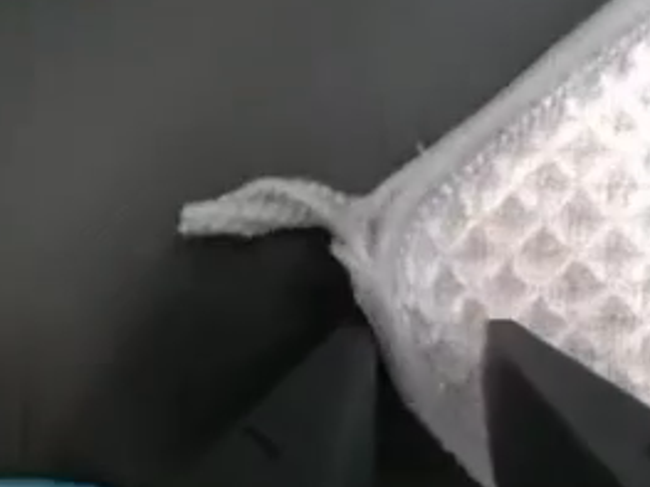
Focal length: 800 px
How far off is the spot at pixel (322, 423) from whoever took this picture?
0.074 meters
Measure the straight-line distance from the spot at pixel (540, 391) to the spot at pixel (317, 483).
0.029 meters
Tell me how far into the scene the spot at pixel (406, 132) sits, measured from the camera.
0.124 meters
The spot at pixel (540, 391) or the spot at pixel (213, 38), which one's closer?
The spot at pixel (540, 391)
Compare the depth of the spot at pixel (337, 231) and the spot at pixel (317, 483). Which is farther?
The spot at pixel (337, 231)
